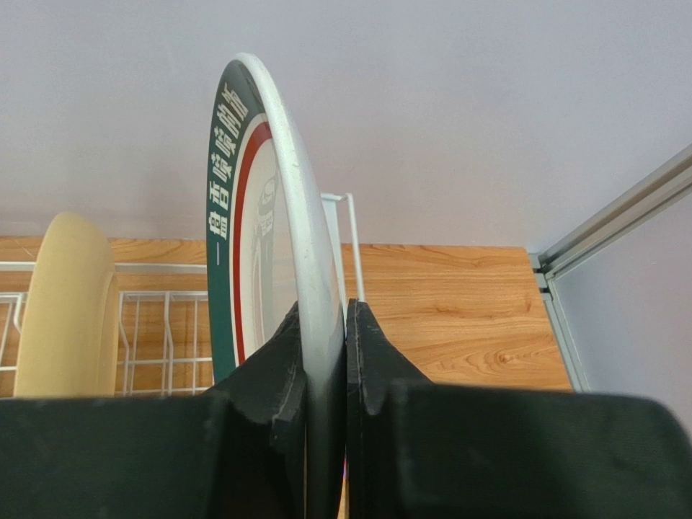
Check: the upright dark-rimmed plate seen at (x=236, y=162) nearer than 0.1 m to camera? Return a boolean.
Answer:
false
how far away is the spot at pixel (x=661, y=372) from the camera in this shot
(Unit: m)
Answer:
0.539 m
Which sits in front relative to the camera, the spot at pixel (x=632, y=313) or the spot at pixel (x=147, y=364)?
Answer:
the spot at pixel (x=147, y=364)
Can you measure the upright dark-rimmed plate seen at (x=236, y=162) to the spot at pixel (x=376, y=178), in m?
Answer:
0.277 m
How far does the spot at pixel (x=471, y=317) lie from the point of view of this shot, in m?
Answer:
0.577 m
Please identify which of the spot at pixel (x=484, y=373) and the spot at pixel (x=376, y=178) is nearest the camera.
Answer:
the spot at pixel (x=376, y=178)
